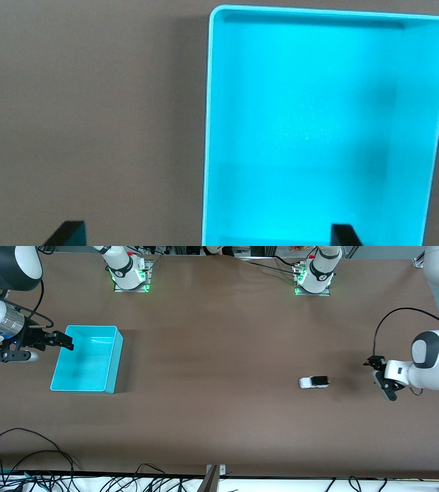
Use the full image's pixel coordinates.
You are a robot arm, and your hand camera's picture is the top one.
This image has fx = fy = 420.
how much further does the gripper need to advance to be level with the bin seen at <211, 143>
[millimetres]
271 mm.
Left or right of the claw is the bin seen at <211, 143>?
Left.
